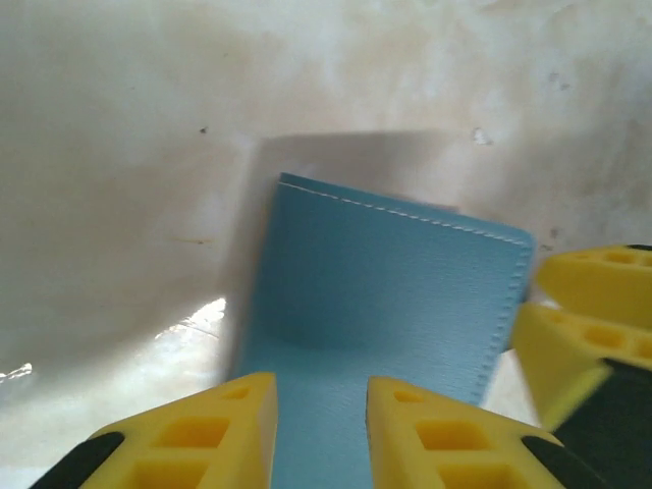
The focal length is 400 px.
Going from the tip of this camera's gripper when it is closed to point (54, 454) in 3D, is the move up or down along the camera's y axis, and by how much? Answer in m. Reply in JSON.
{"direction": "down", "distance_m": 0.020}

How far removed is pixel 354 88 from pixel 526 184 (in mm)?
101

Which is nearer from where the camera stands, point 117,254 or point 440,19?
point 117,254

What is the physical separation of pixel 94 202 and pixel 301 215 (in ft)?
0.17

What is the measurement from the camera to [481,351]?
0.12 metres

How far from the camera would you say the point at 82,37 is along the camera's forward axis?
3.35 inches

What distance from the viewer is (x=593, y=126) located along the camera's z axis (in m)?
0.19

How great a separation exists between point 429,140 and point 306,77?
5.3 cm

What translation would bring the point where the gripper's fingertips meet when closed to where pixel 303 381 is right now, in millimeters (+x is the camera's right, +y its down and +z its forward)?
(-6, 5, 24)

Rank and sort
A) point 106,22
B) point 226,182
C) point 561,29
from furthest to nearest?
point 561,29, point 226,182, point 106,22

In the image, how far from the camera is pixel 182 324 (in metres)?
0.11

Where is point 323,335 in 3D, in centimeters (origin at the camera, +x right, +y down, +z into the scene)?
(0.1, 2.5, 11.6)

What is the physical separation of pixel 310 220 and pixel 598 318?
14.2 cm

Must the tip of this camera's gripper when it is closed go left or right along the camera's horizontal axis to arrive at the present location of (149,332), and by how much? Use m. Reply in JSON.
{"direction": "left", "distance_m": 0.047}

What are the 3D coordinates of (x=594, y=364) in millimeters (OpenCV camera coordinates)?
(79, 33, 114)

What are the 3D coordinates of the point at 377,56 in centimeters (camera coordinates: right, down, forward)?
(1.8, -5.9, 12.3)

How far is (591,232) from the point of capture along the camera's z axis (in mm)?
219

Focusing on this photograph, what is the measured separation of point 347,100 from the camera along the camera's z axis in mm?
121

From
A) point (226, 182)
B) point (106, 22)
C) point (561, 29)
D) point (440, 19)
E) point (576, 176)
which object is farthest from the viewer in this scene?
point (576, 176)

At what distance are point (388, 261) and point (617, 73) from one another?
6.88 inches

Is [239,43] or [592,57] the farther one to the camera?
[592,57]

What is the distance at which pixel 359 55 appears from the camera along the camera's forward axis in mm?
120

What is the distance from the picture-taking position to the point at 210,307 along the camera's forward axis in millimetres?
115

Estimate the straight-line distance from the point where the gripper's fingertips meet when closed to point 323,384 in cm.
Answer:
2.5

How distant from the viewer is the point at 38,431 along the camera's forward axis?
0.10 metres

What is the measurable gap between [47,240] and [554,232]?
210 mm

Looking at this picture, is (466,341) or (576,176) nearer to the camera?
(466,341)
